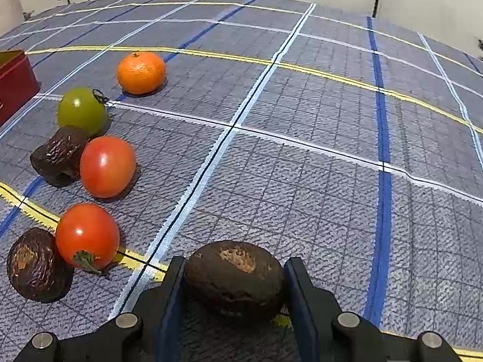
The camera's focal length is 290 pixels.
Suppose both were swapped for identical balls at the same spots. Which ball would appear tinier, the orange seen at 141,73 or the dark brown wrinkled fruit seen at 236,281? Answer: the orange
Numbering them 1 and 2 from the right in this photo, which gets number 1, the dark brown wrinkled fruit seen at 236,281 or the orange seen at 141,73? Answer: the dark brown wrinkled fruit
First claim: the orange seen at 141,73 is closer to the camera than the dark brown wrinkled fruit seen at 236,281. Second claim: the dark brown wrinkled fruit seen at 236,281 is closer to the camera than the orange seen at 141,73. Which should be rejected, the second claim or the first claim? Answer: the first claim
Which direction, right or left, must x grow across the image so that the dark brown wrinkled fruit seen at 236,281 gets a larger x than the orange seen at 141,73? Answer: right
